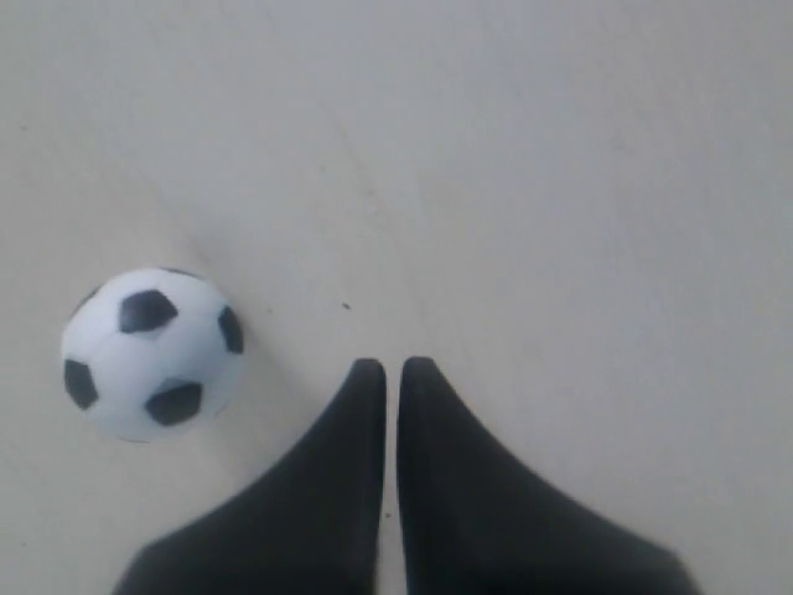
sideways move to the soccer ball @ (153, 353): 0.05 metres left
